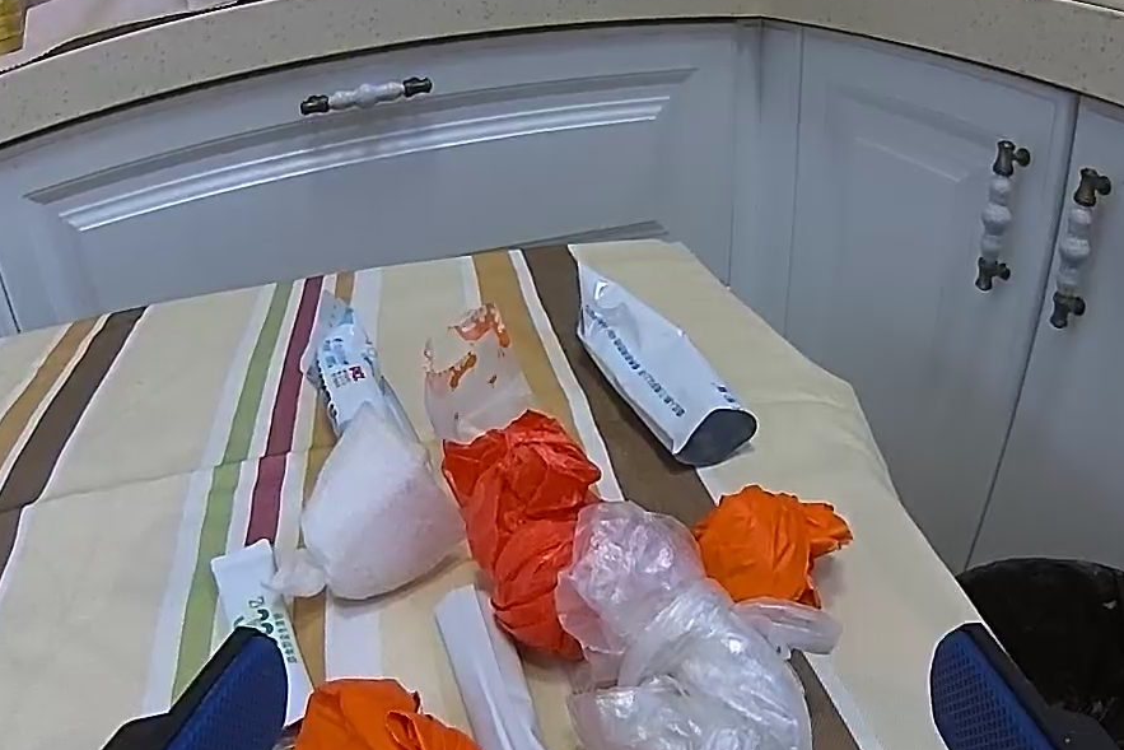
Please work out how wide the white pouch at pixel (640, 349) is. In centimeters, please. 3.7 cm
